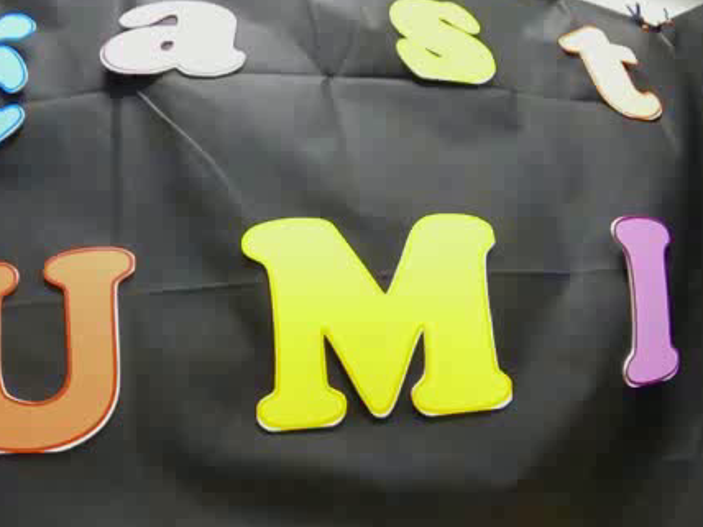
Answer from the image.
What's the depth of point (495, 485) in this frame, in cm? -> About 62.4 cm.
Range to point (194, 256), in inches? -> About 26.3 in.
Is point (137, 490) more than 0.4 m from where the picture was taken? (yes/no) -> Yes.
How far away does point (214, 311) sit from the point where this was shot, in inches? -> About 25.3 in.
